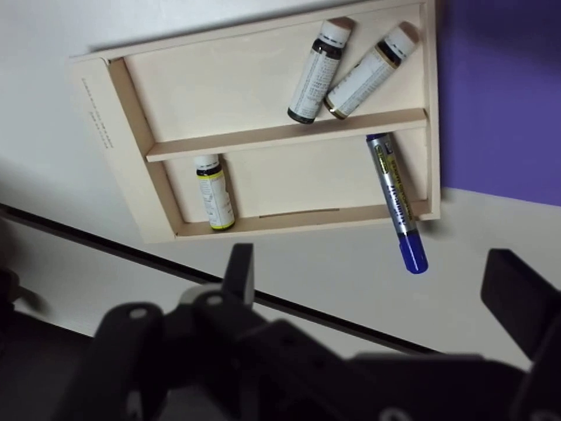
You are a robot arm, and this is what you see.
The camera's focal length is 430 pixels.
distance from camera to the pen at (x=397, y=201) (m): 0.35
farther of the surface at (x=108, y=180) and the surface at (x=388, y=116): surface at (x=108, y=180)
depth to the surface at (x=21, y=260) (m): 0.52
